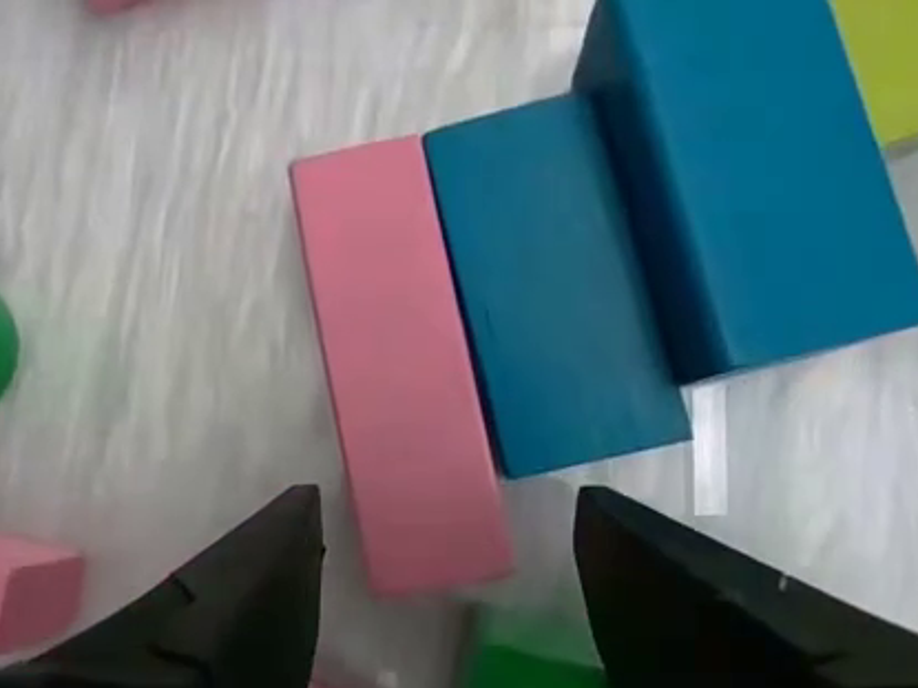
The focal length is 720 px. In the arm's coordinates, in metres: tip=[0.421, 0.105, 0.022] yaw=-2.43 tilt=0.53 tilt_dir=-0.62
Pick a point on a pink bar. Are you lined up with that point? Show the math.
Pink bar: at (394, 363)
Going straight down, the gripper lands at: (446, 521)
Offset right in the image: about -0.008 m
Offset up in the image: about 0.026 m
Image right, in the arm's axes = (cos(yaw), sin(yaw)) = (cos(-2.43), sin(-2.43)) = (-0.757, -0.653)
Image up, in the arm's axes = (-sin(yaw), cos(yaw)) = (0.653, -0.757)
Move = offset right * image right + offset up * image up = -0.008 * (-0.757, -0.653) + 0.026 * (0.653, -0.757) = (0.023, -0.014) m
New position = tip + move = (0.421, 0.105) + (0.023, -0.014) = (0.444, 0.091) m
Distance to move = sqrt(0.023^2 + (-0.014)^2) = 0.027 m
Lined up (within 0.02 m)? 0.027 >= 0.02, so no
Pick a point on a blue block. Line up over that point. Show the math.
Blue block: at (554, 288)
Going straight down, the gripper lands at: (446, 521)
Offset right in the image: about 0.018 m
Offset up in the image: about 0.037 m
Image right, in the arm's axes = (cos(yaw), sin(yaw)) = (cos(-2.43), sin(-2.43)) = (-0.757, -0.653)
Image up, in the arm's axes = (-sin(yaw), cos(yaw)) = (0.653, -0.757)
Move = offset right * image right + offset up * image up = 0.018 * (-0.757, -0.653) + 0.037 * (0.653, -0.757) = (0.011, -0.040) m
New position = tip + move = (0.421, 0.105) + (0.011, -0.040) = (0.432, 0.065) m
Distance to move = sqrt(0.011^2 + (-0.040)^2) = 0.041 m
Lined up before moving (within 0.02 m)? 0.041 >= 0.02, so no
